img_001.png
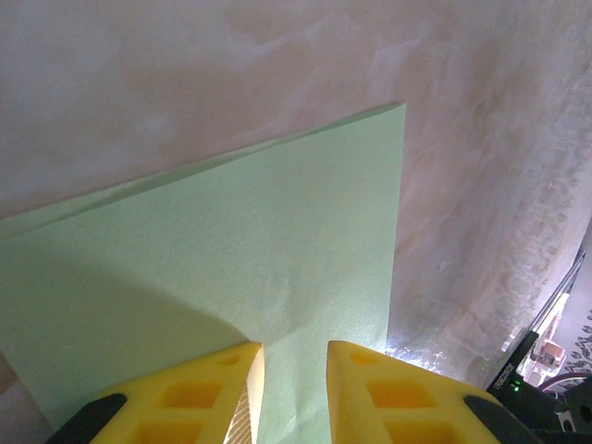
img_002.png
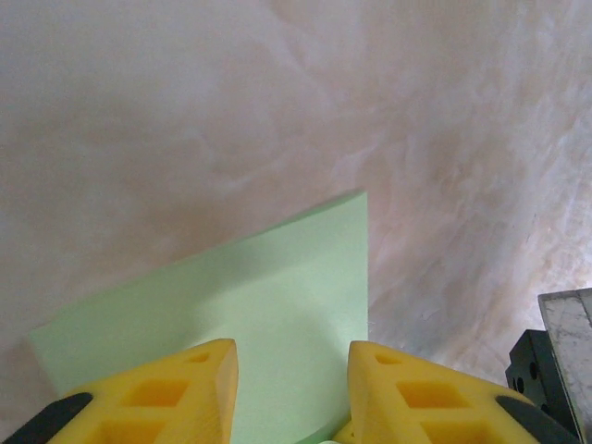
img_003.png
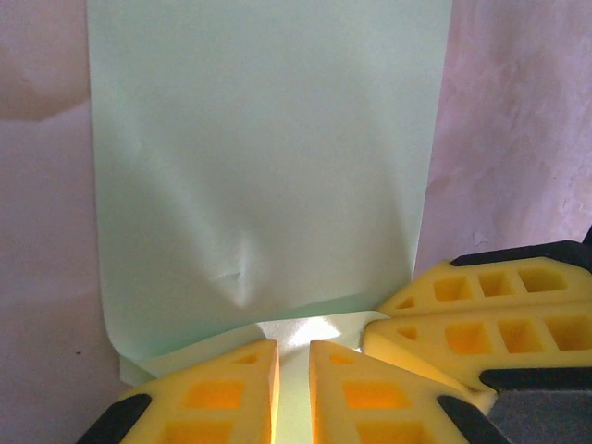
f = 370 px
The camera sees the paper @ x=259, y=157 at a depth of 8.0 centimeters.
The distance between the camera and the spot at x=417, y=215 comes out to 12.4 centimeters.
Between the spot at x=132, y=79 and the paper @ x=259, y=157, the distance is 2.9 centimeters.
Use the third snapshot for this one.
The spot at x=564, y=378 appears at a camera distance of 7.8 centimeters.
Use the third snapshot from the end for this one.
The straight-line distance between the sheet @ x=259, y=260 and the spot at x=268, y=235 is 0.6 centimeters.
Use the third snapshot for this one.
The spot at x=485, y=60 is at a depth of 13.2 centimeters.
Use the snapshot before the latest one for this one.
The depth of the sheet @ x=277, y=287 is 11.3 centimeters.
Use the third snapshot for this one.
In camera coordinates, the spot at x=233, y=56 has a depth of 7.2 centimeters.
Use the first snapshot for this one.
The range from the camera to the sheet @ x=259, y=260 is 8.3 centimeters.
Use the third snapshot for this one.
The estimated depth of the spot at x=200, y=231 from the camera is 7.5 centimeters.
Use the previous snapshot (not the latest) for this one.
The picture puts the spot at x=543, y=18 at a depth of 17.0 centimeters.
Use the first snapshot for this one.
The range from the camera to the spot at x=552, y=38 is 16.1 centimeters.
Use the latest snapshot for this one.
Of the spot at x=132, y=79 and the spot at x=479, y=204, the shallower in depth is the spot at x=132, y=79.
